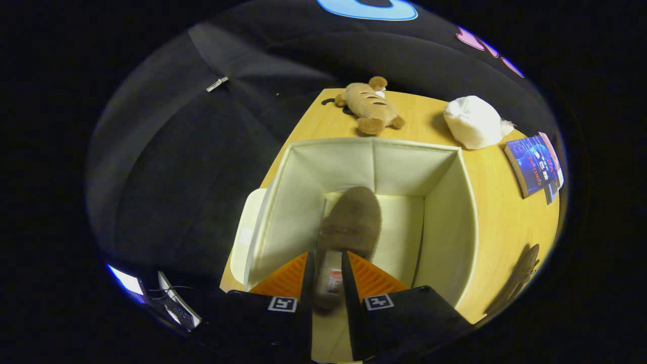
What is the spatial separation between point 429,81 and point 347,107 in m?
0.326

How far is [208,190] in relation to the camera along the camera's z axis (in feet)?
1.932

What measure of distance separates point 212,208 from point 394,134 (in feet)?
2.541

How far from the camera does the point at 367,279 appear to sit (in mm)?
91

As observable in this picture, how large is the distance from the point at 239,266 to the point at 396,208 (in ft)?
1.131

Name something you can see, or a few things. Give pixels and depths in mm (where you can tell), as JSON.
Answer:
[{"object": "fuzzy brown shoe", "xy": [351, 225]}, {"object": "cream storage box", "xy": [450, 223], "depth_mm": 143}]

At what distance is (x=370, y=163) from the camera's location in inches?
7.70

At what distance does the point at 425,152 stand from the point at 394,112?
0.239 metres

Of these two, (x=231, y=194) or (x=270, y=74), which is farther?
(x=231, y=194)

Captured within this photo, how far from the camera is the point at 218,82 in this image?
446 millimetres

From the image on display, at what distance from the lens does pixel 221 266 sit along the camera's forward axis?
0.675m

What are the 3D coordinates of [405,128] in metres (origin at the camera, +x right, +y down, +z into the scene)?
(0.192, -0.172, 0.357)

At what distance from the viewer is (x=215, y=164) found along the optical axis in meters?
0.595

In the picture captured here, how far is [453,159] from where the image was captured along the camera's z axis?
5.67 inches

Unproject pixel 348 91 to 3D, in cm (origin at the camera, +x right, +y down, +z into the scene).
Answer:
(5.9, -31.7, 39.2)

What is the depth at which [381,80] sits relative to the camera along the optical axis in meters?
0.363

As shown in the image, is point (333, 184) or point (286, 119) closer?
point (333, 184)

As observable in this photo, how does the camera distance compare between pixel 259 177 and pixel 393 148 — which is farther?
pixel 259 177
